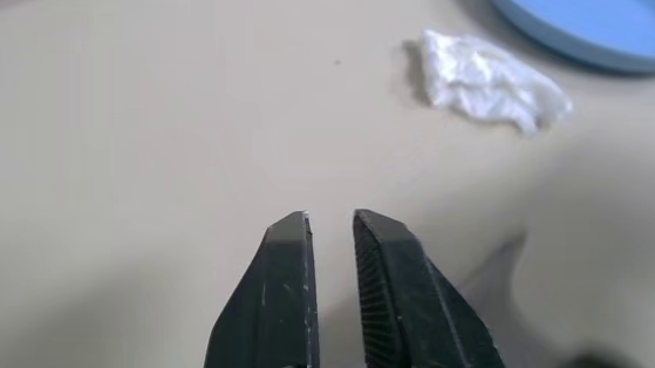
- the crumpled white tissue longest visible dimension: 4 in
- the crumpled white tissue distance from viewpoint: 11 in
